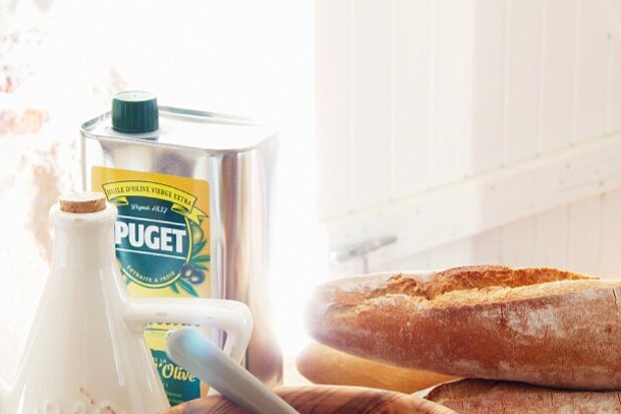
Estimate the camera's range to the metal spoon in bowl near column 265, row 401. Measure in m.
0.998 metres
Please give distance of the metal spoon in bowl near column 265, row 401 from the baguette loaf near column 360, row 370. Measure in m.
0.204 metres
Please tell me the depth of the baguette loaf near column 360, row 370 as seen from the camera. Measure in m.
1.193 metres
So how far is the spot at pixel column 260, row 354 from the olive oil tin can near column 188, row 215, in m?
0.116 metres
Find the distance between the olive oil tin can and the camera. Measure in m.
1.128 metres
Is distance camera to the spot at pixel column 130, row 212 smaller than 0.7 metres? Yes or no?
No
